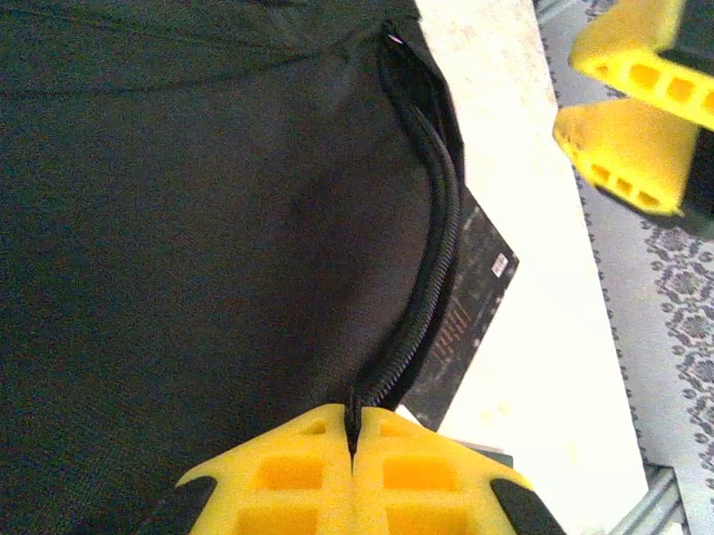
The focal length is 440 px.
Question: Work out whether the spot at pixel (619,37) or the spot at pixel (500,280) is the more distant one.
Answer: spot at pixel (500,280)

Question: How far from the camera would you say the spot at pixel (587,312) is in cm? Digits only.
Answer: 55.0

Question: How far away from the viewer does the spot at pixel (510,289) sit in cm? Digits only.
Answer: 45.5

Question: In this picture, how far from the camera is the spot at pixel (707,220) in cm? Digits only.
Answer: 17.8

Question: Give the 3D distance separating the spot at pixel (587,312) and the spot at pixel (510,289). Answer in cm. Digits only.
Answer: 16.7

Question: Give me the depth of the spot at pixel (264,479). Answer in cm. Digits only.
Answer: 7.2

